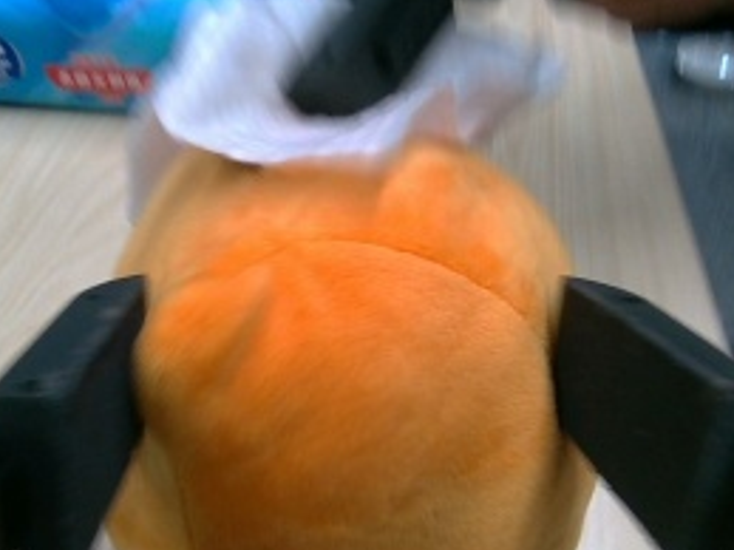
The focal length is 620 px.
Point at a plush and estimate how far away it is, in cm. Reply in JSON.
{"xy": [358, 480], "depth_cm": 7.5}
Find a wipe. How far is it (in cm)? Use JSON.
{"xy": [216, 109], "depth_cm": 11.8}
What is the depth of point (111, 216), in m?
0.280
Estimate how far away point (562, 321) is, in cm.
9.4
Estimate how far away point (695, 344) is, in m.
0.076
